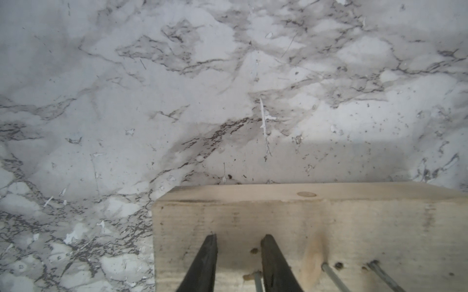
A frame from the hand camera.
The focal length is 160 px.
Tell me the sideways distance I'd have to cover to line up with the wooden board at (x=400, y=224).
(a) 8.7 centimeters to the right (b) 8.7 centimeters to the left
(a)
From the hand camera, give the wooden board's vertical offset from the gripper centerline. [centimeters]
1.5 centimeters up
